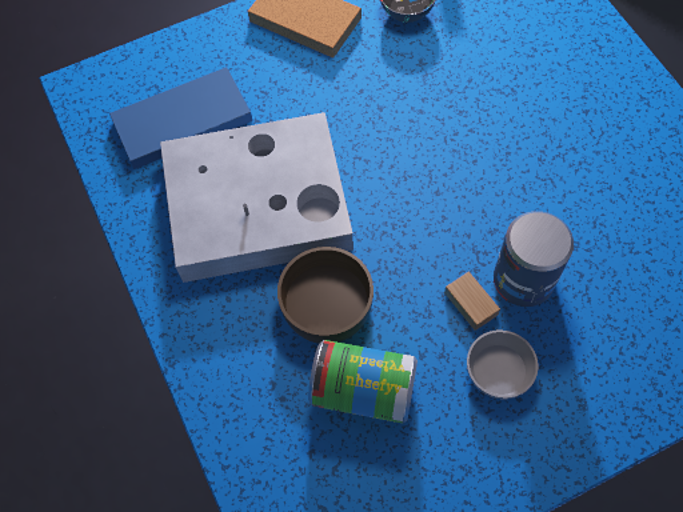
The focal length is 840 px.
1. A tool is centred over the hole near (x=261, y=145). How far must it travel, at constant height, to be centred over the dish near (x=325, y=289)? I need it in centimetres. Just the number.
21.4
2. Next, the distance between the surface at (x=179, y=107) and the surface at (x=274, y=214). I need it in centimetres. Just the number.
22.3
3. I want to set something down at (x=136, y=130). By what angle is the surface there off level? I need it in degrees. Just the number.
0
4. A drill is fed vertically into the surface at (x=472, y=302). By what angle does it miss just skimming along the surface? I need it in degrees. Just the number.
90
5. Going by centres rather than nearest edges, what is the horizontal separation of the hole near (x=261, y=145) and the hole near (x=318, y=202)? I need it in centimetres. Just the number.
11.1
